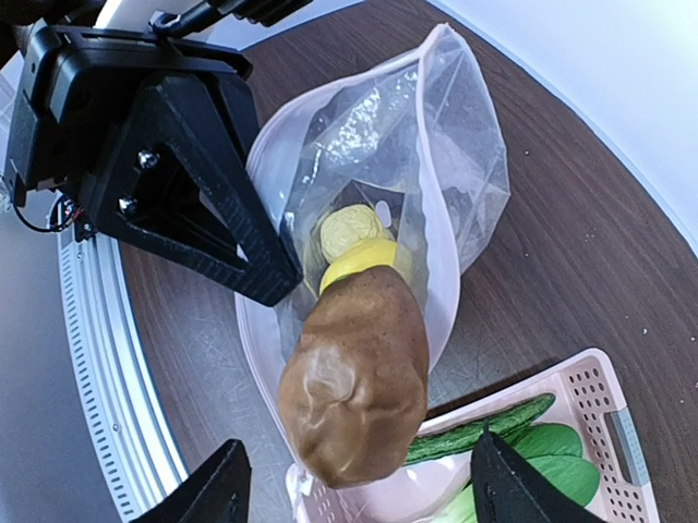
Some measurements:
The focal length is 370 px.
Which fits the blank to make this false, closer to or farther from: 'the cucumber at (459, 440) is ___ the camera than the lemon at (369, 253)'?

Closer to.

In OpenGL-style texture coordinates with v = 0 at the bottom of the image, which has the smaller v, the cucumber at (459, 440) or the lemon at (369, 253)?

The cucumber.

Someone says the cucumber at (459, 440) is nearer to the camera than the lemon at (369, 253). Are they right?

No.

